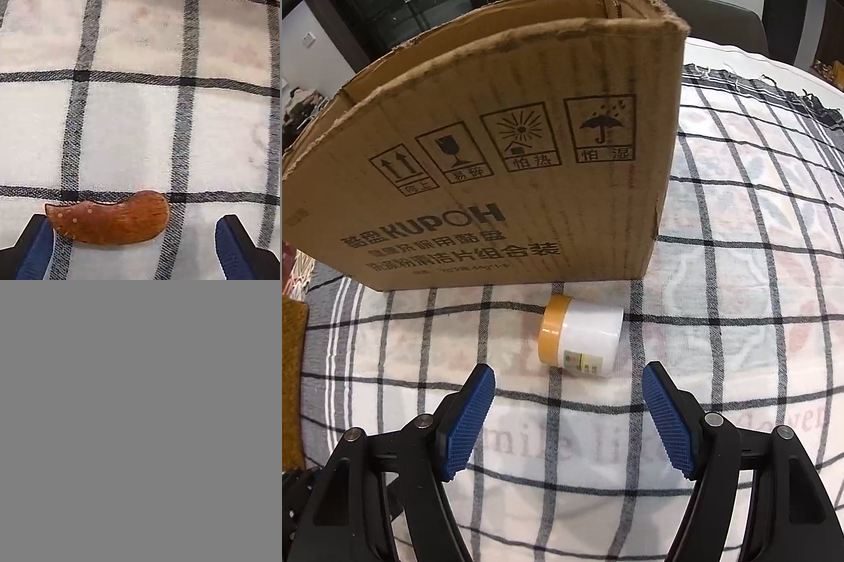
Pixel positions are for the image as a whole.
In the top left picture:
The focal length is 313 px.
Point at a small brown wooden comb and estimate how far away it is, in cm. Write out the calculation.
Pixel: (110, 218)
Opposite edges: (106, 203), (113, 246)
Span in pixels = sqrt((113 - 106)^2 + (246 - 203)^2) = 44 px
Real span: about 2.0 cm
Depth = focal length * real span / span in pixels = 313 * 2.0 / 44 = 14.2 cm
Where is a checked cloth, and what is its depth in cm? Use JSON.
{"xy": [138, 111], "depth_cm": 15.0}
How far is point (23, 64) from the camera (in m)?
0.146
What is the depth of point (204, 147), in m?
0.151
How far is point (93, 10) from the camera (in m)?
0.153
